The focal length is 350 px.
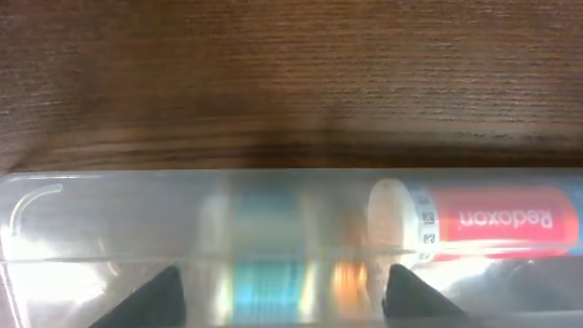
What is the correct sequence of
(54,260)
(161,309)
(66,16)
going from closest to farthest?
(161,309)
(66,16)
(54,260)

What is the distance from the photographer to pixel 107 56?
0.125 meters

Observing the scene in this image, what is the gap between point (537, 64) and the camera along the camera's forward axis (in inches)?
5.47

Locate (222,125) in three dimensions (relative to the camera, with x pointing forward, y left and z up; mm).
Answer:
(137, 27, 15)

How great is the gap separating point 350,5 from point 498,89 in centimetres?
6.9

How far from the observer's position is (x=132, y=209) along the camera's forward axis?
14.1 centimetres

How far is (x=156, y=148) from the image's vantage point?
137 millimetres

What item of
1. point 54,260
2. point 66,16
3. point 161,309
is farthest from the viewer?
point 54,260

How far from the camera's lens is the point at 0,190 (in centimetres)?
13.6

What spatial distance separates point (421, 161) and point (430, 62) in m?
0.040

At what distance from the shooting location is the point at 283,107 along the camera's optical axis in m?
0.136

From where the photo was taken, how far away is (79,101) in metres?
0.129

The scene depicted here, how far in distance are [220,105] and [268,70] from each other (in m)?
0.022

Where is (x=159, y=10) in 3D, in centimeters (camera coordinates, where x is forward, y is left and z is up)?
(12.2, 4.7, 5.4)

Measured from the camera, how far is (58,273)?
0.146 meters

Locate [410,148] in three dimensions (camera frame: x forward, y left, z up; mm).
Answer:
(146, -49, 6)

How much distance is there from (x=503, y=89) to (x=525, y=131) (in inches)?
0.89

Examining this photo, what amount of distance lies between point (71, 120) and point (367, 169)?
11.8 cm

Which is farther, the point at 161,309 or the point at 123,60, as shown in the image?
the point at 123,60

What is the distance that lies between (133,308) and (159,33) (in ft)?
0.310

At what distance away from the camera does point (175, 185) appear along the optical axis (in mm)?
141

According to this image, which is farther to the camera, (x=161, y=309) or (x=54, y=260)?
(x=54, y=260)

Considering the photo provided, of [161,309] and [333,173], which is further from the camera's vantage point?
[333,173]
